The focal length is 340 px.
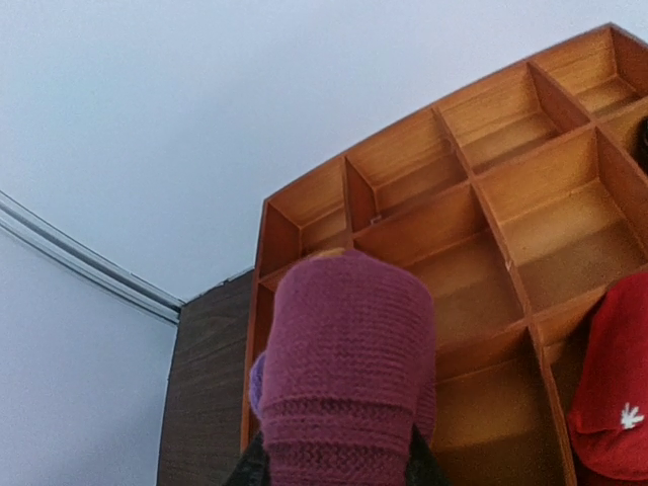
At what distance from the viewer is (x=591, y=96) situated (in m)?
0.191

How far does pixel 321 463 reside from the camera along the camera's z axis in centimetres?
6.1

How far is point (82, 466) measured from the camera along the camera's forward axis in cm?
24.0

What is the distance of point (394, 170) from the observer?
270 mm

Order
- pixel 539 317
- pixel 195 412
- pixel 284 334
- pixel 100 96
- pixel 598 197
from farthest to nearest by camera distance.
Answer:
pixel 195 412 → pixel 100 96 → pixel 598 197 → pixel 539 317 → pixel 284 334

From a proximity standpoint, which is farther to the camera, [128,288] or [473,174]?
[128,288]

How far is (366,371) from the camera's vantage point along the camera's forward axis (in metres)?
0.074

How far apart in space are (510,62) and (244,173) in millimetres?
238

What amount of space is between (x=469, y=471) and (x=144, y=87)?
1.064ft

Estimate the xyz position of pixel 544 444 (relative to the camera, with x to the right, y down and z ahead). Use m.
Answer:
(0.100, 0.091, 0.122)

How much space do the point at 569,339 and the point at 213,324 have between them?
325 mm

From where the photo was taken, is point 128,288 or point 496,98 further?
point 128,288

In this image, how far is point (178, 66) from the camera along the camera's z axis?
203mm

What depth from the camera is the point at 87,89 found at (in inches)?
7.86

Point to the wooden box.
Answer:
(476, 203)

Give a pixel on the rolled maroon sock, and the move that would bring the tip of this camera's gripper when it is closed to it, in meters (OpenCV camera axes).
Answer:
[344, 365], offset (0.002, -0.027, -0.019)

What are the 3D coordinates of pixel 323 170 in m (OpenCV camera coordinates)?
(-0.008, -0.067, 0.275)

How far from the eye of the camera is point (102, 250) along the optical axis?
35.5 cm

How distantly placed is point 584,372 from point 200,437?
1.007 feet
